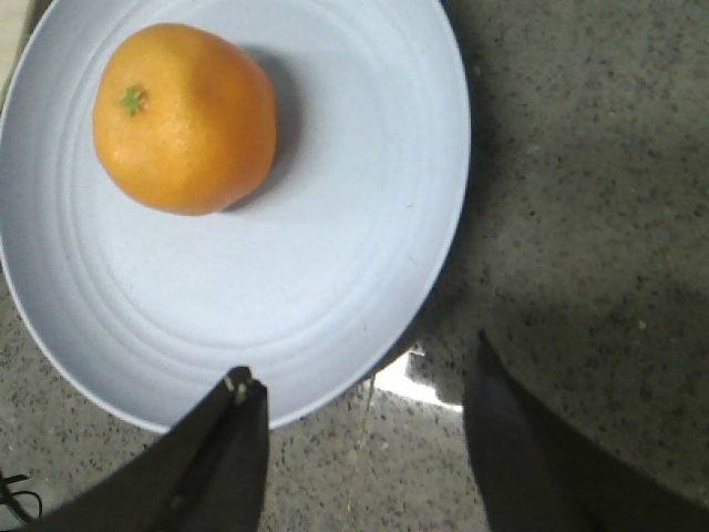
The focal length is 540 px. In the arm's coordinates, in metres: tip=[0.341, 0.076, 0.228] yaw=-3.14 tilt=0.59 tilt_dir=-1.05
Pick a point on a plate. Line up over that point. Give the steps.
Plate: at (296, 283)
Spot straight below the gripper: (450, 368)
Error right in the image: about -0.064 m
Error up in the image: about 0.037 m
Image right, in the arm's axes = (cos(yaw), sin(yaw)) = (cos(-3.14), sin(-3.14)) = (-1.000, -0.002)
Image up, in the arm's axes = (-sin(yaw), cos(yaw)) = (0.002, -1.000)
Move = error right * image right + error up * image up = -0.064 * (-1.000, -0.002) + 0.037 * (0.002, -1.000) = (0.064, -0.037) m
Target = tip + move = (0.341, 0.076) + (0.064, -0.037) = (0.405, 0.039) m
Distance to move = sqrt(0.064^2 + (-0.037)^2) = 0.074 m
Lined up to begin with (within 0.02 m)? 0.074 >= 0.02, so no
